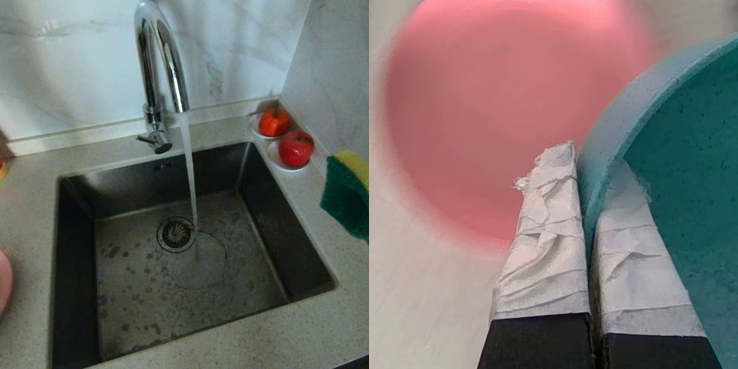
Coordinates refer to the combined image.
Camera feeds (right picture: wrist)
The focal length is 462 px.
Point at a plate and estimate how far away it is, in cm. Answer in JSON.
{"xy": [504, 91], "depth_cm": 33.8}
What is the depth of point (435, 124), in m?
0.344
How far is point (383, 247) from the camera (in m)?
0.376
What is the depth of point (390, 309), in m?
0.376
